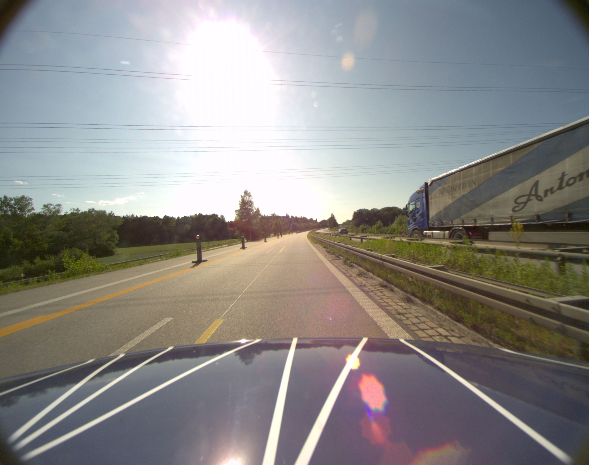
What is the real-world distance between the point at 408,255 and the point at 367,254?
1.91 metres

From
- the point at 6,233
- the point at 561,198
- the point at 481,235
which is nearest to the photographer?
the point at 561,198

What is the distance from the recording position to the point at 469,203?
372 inches

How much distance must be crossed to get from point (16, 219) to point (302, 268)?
4389 inches

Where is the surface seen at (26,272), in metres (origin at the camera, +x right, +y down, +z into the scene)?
(-30.35, 4.23, 23.37)

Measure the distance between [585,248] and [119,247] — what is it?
99184 mm

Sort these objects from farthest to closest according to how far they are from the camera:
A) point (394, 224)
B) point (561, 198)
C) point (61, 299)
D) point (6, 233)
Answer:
point (6, 233), point (394, 224), point (561, 198), point (61, 299)

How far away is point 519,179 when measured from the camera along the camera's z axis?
7305 mm

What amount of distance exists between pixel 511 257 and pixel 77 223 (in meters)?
97.0

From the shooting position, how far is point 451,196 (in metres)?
10.9

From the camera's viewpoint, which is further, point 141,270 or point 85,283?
point 141,270

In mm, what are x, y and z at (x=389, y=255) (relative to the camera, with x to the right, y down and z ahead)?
(3025, 686, 6676)

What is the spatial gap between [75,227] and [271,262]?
292 ft

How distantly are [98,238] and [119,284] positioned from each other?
3273 inches

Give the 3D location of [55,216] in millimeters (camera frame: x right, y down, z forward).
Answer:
(-87329, -6673, 75252)

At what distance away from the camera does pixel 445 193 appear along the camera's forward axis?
11.1 m

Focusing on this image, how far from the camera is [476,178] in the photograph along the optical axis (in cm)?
903

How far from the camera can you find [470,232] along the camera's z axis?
1003 centimetres

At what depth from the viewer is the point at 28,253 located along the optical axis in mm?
62483

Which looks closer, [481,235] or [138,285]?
[138,285]

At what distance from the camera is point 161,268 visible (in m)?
10.4

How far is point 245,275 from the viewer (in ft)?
26.7
